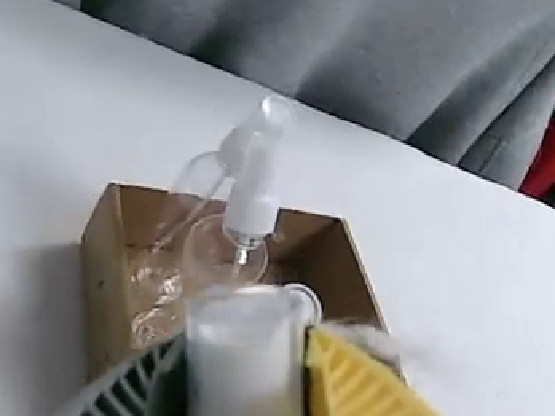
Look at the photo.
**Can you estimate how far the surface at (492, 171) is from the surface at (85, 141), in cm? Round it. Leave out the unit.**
40

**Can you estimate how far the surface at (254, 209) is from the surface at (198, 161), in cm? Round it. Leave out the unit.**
6

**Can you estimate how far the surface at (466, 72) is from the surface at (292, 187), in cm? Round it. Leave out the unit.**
18

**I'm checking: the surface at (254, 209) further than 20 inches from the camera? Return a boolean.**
false

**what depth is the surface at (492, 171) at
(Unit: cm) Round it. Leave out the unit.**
68

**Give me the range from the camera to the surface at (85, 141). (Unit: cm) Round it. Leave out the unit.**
45

